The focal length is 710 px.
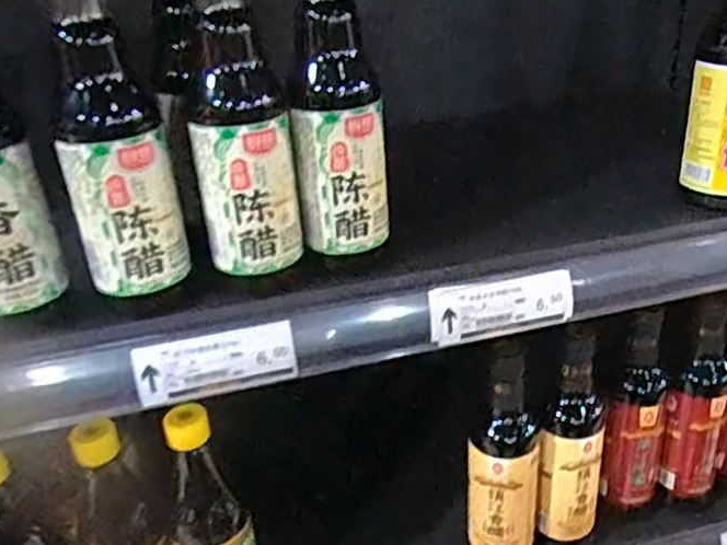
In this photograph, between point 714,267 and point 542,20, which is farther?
point 542,20

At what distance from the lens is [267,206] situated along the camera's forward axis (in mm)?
456

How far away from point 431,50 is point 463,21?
2.00 inches

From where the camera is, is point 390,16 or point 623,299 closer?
point 623,299

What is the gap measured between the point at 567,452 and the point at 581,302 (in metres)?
0.185

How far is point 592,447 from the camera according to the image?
629 millimetres

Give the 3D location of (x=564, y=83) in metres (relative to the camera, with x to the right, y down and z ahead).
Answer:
(0.258, -0.242, 0.890)

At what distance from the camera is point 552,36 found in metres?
0.858

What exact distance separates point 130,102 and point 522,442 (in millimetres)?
413

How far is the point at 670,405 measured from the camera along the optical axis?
0.671 m

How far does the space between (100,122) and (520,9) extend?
1.908 feet

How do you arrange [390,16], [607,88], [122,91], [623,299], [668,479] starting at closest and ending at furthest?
[122,91] → [623,299] → [668,479] → [390,16] → [607,88]

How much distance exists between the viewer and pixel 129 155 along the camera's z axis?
0.423 m

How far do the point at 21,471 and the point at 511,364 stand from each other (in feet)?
1.270

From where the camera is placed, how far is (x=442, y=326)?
1.621 feet

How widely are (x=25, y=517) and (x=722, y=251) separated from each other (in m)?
0.569

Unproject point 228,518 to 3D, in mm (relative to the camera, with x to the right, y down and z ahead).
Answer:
(-109, 199, 579)

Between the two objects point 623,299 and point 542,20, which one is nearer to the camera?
point 623,299

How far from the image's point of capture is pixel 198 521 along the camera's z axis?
1.858ft

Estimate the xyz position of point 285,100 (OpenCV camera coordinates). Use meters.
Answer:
(-0.050, -0.110, 0.454)

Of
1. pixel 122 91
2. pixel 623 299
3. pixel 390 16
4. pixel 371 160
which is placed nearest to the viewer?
pixel 122 91

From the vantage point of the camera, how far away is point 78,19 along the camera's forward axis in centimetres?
39.9

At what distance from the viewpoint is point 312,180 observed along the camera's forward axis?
0.468 m
